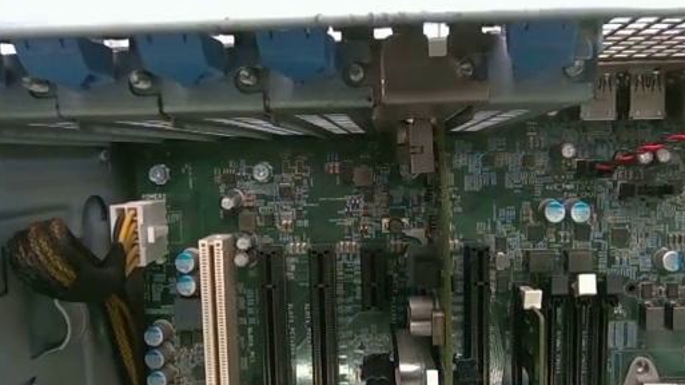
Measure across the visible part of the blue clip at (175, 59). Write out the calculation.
True size ≈ 1.4 cm
Opposite edges: (140, 59), (227, 59)
Apparent size = 227 − 140 = 87 px
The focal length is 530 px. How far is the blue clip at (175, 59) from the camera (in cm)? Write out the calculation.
Distance = focal length × true size / apparent size = 530 × 1.4 / 87 = 8.5 cm
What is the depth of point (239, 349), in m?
0.213
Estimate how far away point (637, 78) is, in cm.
18.9
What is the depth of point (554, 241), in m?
0.209
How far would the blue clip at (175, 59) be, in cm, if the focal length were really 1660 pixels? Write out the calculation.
Distance = focal length × true size / apparent size = 1660 × 1.4 / 87 = 26.7 cm
